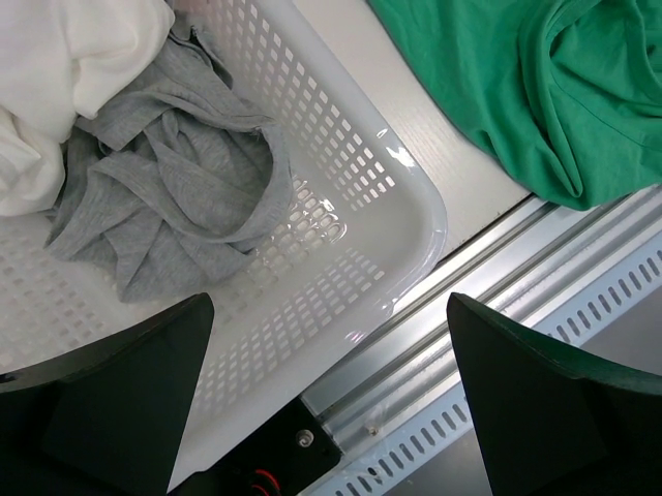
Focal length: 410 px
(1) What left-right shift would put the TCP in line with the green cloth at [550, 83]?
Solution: 6.4 in to the right
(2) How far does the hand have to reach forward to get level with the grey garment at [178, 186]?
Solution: 4.5 in
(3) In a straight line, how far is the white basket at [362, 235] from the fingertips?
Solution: 6.1 in
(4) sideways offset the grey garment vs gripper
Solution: 3.8 in to the left
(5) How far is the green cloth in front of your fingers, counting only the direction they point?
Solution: 8.1 in
